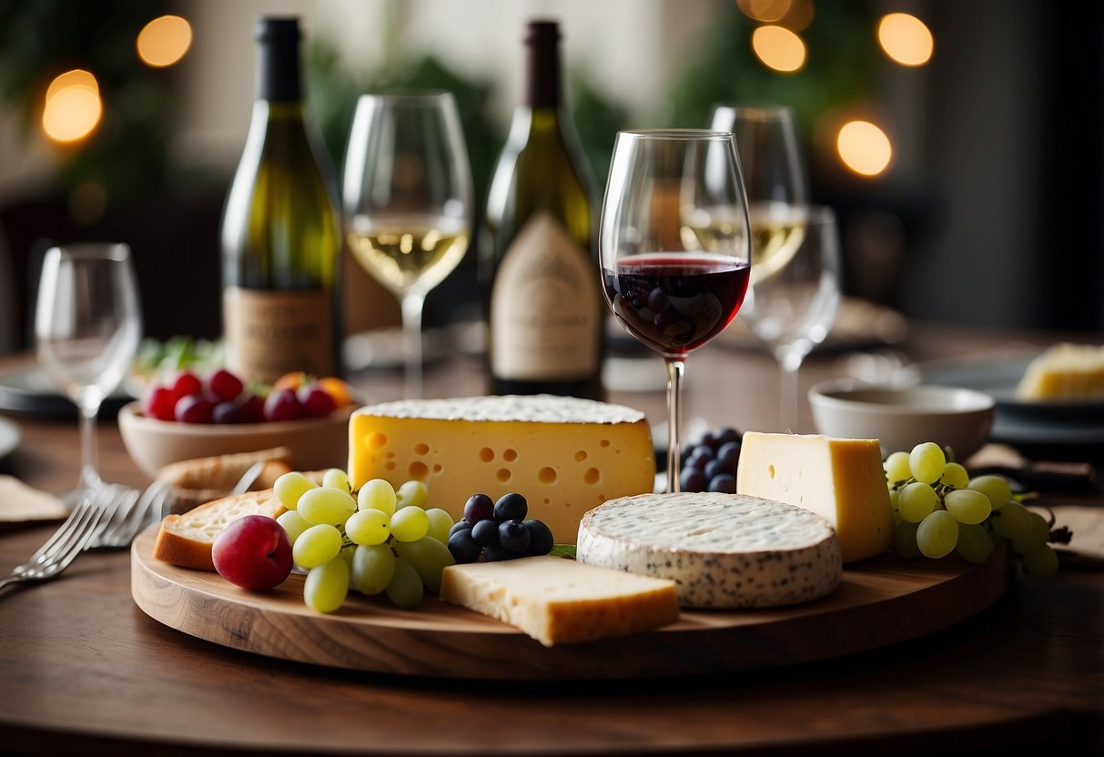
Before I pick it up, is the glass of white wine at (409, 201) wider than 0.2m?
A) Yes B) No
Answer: B) No
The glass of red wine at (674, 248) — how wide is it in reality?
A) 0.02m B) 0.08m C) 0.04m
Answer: B) 0.08m
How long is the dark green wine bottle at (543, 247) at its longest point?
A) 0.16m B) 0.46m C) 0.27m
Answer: C) 0.27m
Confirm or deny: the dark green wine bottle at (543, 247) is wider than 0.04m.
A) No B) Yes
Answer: B) Yes
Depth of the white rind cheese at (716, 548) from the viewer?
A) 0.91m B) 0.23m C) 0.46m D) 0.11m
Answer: A) 0.91m
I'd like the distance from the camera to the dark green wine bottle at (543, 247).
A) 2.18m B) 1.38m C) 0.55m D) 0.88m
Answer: B) 1.38m
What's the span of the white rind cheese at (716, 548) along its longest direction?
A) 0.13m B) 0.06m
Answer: A) 0.13m
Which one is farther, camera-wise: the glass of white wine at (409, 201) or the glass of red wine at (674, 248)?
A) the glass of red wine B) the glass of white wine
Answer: B) the glass of white wine
